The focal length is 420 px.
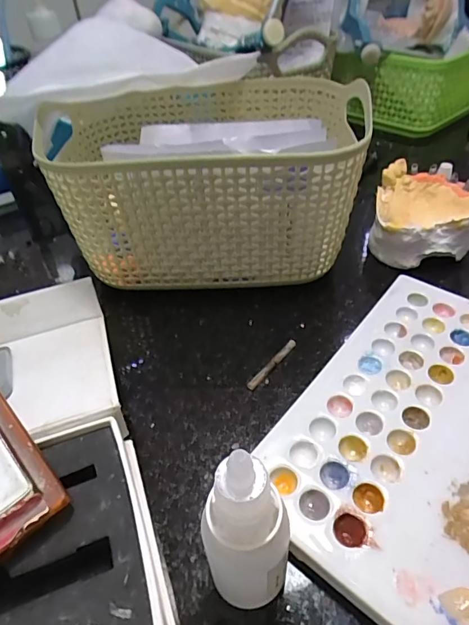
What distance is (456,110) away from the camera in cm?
41.5

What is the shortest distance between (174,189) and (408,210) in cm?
14.4

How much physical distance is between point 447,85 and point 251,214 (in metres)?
0.293

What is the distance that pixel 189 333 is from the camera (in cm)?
22.7

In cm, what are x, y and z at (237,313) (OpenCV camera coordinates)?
(0.2, 0.0, 23.5)

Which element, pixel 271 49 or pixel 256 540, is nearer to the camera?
pixel 256 540

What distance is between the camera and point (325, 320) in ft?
0.750

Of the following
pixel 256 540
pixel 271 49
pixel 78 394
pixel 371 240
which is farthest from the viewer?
pixel 271 49

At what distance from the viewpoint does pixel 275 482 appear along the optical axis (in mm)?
158

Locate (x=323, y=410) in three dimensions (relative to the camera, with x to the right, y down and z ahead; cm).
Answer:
(3.7, 4.1, 17.7)

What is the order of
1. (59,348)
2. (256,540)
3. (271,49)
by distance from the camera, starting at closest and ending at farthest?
(256,540) < (59,348) < (271,49)

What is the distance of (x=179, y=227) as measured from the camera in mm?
214

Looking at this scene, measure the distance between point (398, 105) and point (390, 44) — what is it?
5.2 centimetres

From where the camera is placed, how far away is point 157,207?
0.675 feet

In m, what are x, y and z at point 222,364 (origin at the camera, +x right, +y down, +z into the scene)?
(-0.006, 0.026, 0.210)

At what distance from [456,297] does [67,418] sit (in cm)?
19.5

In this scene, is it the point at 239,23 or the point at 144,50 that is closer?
the point at 144,50

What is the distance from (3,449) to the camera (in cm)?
13.6

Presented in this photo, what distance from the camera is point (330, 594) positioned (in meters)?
0.135

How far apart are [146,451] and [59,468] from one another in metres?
0.037

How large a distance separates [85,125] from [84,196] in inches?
3.79

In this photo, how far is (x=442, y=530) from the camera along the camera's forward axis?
0.458ft

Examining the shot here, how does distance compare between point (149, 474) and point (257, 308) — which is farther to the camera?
point (257, 308)
